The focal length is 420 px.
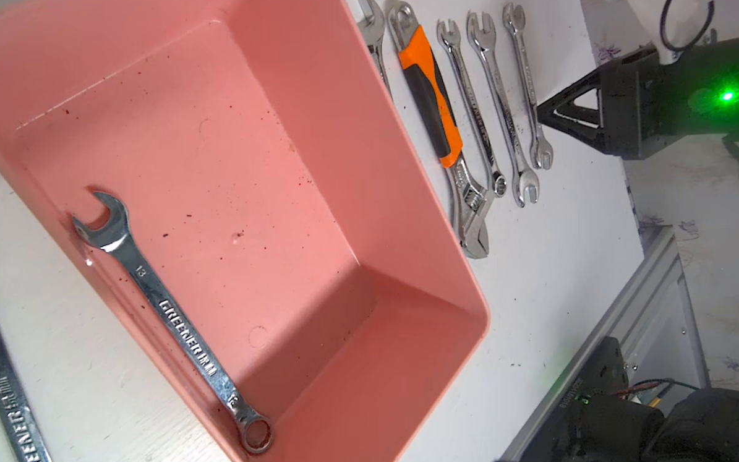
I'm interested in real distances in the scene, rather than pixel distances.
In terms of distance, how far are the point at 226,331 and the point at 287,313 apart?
4.3 centimetres

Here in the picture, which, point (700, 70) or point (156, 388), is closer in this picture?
point (156, 388)

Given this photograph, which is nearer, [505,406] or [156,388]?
[156,388]

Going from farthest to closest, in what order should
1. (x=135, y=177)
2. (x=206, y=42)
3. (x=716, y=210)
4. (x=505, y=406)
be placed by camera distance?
(x=716, y=210) > (x=505, y=406) > (x=206, y=42) > (x=135, y=177)

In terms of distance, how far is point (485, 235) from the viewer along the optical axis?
1.302 feet

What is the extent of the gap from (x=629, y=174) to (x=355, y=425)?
608 millimetres

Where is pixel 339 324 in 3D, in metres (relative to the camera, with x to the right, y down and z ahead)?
(-0.023, 0.061, 0.288)

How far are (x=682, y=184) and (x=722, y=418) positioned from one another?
0.34 meters

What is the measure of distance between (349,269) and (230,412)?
119mm

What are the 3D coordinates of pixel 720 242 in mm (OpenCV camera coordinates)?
(460, 16, 654)

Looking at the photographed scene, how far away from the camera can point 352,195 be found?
26.7cm

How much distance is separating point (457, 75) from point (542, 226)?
0.17 meters

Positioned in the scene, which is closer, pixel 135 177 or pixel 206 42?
pixel 135 177

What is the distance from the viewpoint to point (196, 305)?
0.732ft

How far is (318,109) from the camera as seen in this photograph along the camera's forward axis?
0.24 m

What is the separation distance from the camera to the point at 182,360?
0.706 ft

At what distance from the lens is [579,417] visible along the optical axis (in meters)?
0.47

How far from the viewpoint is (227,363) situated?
0.769 feet

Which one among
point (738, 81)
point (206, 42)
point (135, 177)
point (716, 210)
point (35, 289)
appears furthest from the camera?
point (716, 210)

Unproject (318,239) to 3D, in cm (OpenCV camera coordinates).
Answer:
(-3.7, 0.5, 28.0)

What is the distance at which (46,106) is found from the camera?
176mm

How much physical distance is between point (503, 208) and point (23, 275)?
0.38 m

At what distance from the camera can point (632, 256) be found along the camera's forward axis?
23.24 inches
